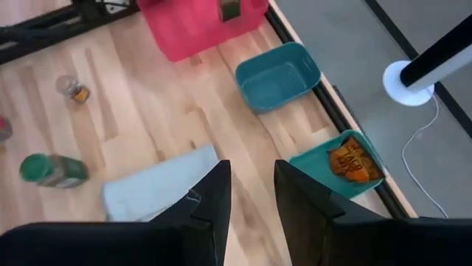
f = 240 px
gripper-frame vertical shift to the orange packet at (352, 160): 12.5 centimeters down
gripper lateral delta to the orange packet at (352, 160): 18.2 centimeters right
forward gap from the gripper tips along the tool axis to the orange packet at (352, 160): 25.4 centimeters
